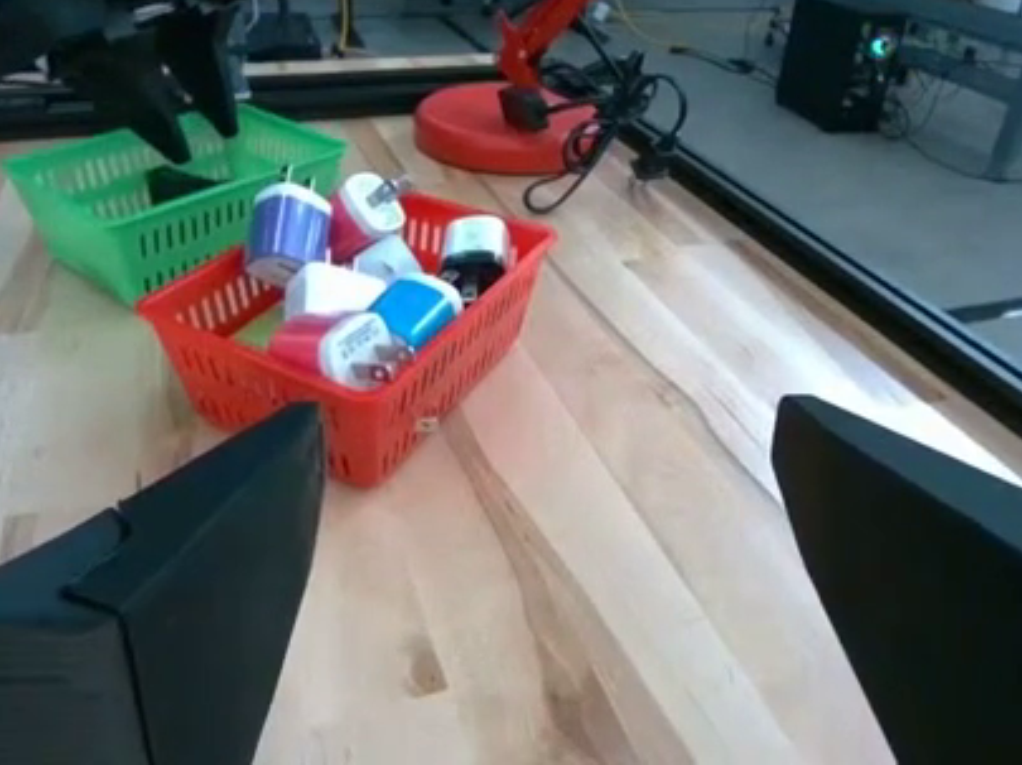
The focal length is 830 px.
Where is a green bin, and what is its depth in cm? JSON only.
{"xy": [129, 243], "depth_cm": 38.2}
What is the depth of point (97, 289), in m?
0.42
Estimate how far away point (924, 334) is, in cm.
41.0
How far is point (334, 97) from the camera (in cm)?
68.2
